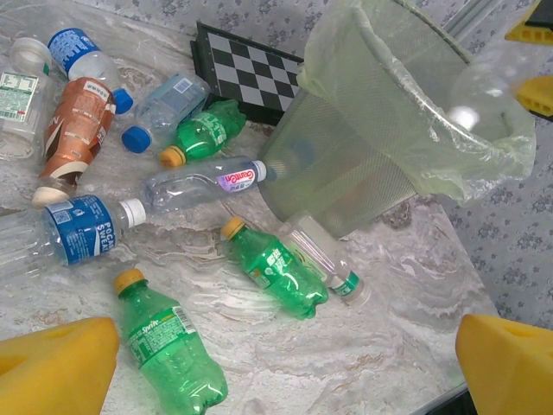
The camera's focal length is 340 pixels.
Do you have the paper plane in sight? No.
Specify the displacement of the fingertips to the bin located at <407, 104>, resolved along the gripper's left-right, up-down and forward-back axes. 11.7cm to the right; 2.2cm up; 26.7cm forward.
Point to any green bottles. <173, 354>
